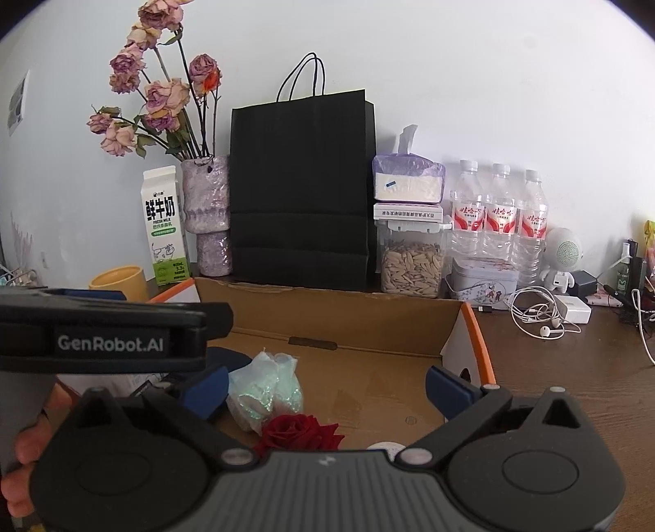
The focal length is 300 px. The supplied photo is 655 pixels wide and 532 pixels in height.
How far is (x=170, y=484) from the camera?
43 millimetres

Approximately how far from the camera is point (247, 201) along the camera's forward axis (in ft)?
1.672

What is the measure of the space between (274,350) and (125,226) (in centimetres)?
75.5

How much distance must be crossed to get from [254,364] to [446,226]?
0.333 m

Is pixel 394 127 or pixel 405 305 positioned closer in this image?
pixel 405 305

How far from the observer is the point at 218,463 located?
0.052 m

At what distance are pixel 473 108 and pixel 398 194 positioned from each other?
25.4cm

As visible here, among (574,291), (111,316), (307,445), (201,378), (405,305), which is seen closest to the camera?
(111,316)

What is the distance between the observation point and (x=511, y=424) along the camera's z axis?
74 mm

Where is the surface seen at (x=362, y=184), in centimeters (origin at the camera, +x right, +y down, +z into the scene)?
(5.0, -16.6, 43.1)

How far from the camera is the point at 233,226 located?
0.534 metres

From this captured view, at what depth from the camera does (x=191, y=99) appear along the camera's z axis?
48.1cm

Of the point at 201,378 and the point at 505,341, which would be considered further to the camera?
the point at 505,341

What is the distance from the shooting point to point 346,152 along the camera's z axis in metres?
0.425

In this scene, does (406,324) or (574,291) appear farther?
(574,291)

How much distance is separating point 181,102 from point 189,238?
29.5cm

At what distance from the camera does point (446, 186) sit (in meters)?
0.486

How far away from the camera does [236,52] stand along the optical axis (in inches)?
19.47

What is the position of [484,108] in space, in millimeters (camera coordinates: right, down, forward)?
(284, -339, 422)

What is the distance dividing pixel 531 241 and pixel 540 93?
29.6 centimetres

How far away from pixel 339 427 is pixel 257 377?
8.2 centimetres

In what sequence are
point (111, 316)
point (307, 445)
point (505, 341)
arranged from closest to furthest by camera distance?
point (111, 316) → point (307, 445) → point (505, 341)

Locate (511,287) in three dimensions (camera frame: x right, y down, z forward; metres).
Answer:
(0.283, -0.012, 0.411)
